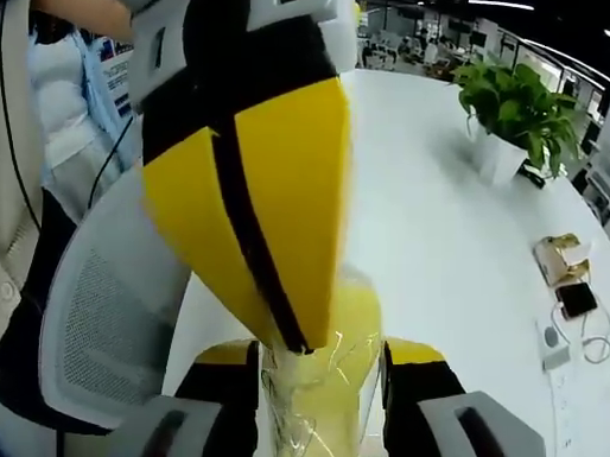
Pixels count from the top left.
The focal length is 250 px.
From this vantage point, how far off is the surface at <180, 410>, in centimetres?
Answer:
approx. 5.0 centimetres
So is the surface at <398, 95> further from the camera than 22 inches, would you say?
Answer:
yes
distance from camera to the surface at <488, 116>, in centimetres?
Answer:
approx. 43.0 centimetres
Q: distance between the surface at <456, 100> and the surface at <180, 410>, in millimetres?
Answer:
approx. 1477 millimetres
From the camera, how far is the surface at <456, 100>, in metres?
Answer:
approx. 1.023 metres
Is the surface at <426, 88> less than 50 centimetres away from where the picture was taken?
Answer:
no
